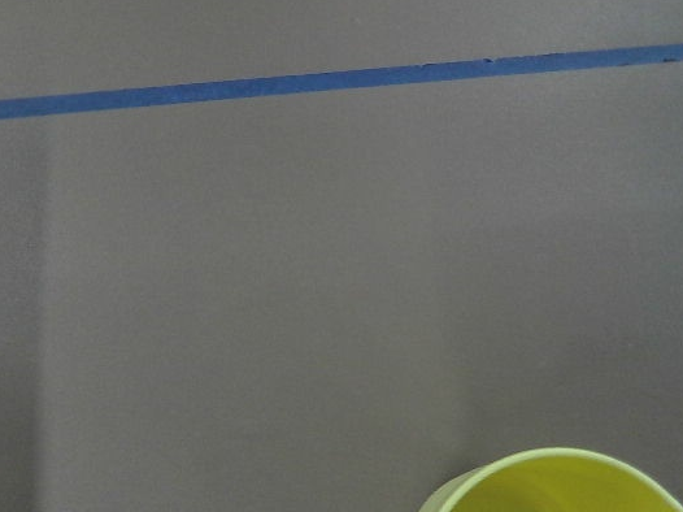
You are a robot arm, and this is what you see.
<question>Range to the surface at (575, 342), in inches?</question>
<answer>9.5 in</answer>
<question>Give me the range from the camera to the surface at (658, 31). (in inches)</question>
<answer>11.7 in</answer>
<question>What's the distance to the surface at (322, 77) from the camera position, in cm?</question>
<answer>28.3 cm</answer>
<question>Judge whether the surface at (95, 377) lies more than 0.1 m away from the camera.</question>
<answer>yes</answer>
